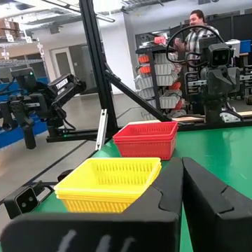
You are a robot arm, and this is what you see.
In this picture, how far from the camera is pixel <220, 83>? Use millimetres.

491 millimetres.

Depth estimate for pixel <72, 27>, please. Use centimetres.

510.1 centimetres.

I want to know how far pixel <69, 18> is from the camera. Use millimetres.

5053 millimetres.

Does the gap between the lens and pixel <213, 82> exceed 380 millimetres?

Yep.

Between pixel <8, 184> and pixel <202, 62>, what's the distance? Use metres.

2.859 metres.

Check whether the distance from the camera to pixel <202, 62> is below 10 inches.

Nope.

